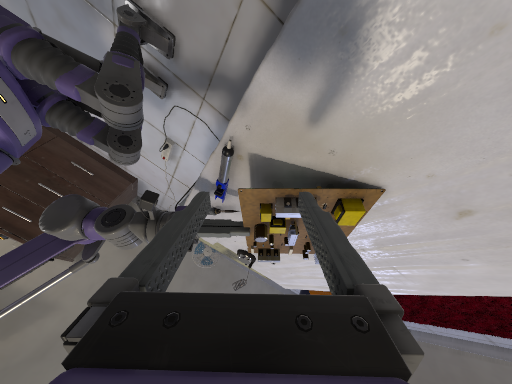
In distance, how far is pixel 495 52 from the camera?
13.2 centimetres

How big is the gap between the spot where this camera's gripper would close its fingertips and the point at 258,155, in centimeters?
14.0

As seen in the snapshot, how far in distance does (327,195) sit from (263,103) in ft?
0.503

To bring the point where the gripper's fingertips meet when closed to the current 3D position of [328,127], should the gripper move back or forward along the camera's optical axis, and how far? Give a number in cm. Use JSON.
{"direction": "forward", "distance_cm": 4.9}

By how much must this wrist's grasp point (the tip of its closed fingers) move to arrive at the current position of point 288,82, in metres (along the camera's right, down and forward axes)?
(0.037, -0.126, 0.029)

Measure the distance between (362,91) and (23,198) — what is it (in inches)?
79.11

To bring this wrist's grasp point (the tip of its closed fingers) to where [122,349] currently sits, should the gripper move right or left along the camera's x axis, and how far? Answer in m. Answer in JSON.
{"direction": "left", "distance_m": 0.031}

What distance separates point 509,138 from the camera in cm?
16.4

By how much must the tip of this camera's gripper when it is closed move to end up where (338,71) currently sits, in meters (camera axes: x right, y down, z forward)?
(0.081, -0.123, 0.006)

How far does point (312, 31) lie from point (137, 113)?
1.625 ft

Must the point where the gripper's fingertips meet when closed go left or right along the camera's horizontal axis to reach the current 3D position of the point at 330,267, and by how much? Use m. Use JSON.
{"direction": "right", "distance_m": 0.038}

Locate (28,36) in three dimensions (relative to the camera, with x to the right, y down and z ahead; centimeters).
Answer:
(-50.6, -34.6, 40.4)

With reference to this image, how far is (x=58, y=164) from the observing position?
4.611ft

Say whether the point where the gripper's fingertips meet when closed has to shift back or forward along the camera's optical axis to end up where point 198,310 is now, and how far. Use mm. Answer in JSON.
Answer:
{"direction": "back", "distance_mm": 115}

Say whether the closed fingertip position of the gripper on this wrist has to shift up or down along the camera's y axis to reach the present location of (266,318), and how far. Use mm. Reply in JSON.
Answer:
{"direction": "down", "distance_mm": 28}

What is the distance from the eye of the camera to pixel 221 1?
0.524m

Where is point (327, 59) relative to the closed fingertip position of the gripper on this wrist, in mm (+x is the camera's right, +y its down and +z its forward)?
(69, -131, 2)

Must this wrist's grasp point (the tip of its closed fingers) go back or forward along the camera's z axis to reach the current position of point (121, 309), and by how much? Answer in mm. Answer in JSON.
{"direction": "back", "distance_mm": 114}

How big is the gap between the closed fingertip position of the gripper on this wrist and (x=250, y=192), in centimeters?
9.5

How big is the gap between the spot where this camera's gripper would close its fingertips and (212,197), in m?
0.305
